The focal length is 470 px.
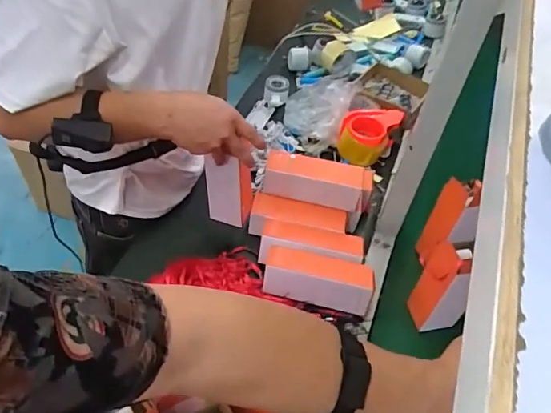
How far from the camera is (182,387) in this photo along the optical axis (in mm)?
360

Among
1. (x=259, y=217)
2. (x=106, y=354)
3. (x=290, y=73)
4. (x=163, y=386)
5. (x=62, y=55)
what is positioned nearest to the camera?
(x=106, y=354)

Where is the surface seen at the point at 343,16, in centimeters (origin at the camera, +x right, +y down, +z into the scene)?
(21.4, -59.7, 150.5)

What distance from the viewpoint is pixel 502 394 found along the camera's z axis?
193mm

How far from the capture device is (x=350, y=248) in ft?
2.719

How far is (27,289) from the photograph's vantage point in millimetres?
270

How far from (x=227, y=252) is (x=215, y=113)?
1.118ft

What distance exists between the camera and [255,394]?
0.379m

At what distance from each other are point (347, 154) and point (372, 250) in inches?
9.63

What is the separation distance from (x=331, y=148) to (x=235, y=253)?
1.139 ft

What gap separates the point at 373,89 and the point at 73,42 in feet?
2.660

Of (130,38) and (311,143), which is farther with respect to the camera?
(311,143)

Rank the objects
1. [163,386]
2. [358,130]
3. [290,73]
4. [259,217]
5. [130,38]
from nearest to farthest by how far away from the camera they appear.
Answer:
[163,386]
[130,38]
[259,217]
[358,130]
[290,73]

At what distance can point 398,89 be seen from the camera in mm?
1189

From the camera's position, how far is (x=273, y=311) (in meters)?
0.384

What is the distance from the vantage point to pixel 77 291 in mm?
300

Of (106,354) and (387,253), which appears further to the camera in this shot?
(387,253)

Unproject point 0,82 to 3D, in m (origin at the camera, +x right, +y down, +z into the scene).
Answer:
(-0.332, -0.151, 0.553)

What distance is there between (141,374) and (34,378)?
0.070 metres

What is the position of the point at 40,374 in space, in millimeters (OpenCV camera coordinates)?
(-130, 93, 254)

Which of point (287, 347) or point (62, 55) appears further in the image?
point (62, 55)

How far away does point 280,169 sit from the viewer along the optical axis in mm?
856

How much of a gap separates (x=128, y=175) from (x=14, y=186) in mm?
1522
